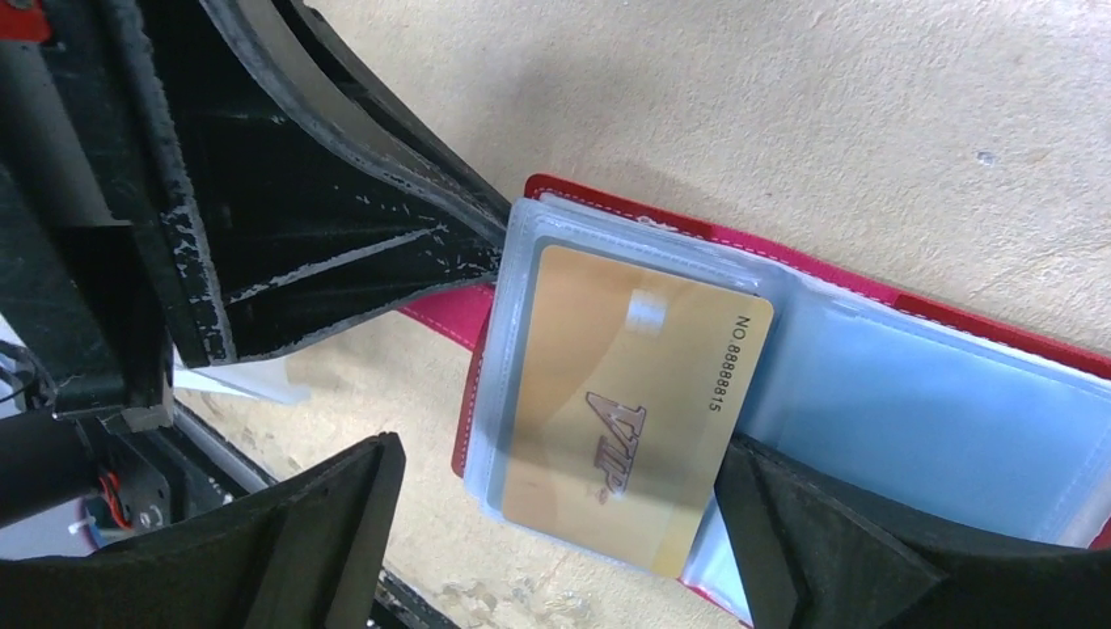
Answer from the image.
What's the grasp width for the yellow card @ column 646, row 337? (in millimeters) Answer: 53 millimeters or so.
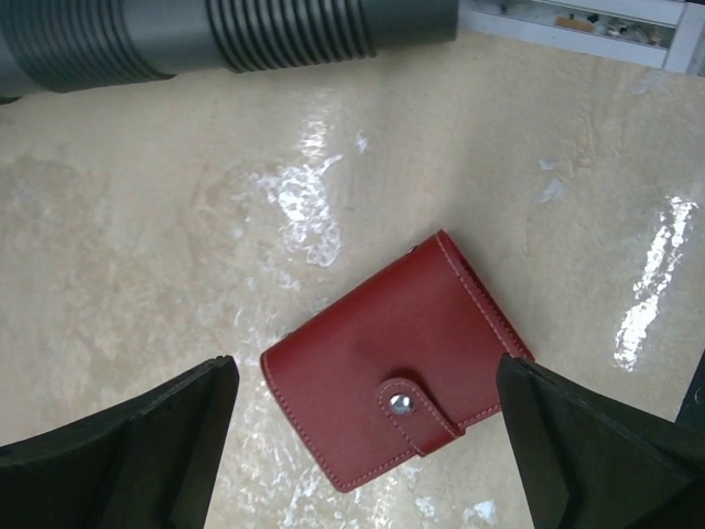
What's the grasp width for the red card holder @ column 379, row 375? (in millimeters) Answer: 107 millimeters or so.
